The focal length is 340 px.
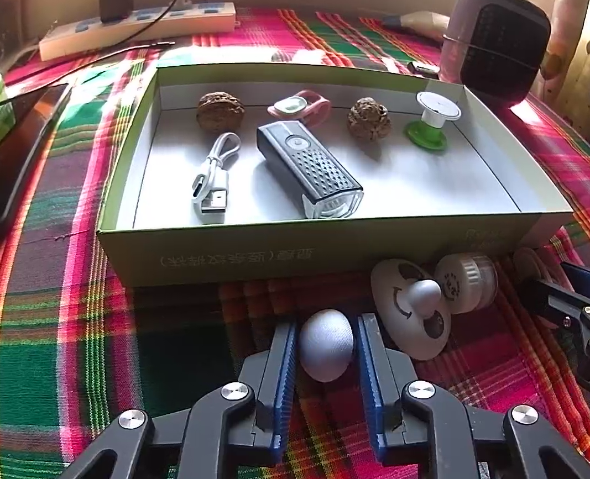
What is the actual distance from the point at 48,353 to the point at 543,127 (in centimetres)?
48.7

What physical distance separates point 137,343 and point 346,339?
8.0 centimetres

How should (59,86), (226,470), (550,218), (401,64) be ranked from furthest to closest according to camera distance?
(401,64)
(59,86)
(550,218)
(226,470)

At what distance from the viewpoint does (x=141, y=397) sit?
10.7cm

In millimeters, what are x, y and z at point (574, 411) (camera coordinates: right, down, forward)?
(137, 87, 110)

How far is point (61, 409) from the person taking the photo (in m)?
0.10

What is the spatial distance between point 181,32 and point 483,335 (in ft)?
1.34

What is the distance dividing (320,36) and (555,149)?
31.2 cm

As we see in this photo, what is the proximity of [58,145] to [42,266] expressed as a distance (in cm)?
10.3

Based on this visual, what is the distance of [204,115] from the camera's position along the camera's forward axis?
18.7cm

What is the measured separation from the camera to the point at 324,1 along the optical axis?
476 millimetres

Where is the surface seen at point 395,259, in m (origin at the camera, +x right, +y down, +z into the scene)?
(0.042, 0.009, 0.140)

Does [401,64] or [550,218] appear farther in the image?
[401,64]

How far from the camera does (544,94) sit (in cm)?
41.1

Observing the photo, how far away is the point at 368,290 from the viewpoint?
0.15m

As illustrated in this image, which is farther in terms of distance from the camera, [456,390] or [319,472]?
[456,390]

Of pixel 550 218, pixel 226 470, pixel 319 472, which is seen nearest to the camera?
pixel 226 470

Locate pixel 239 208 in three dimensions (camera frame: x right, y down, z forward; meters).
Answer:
(-0.028, -0.015, 0.166)

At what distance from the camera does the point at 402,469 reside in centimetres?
9.9

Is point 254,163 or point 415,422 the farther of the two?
point 254,163

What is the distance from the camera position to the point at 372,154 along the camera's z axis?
0.688 feet

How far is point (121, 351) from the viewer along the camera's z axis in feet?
0.38

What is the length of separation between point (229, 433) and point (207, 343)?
0.06 metres
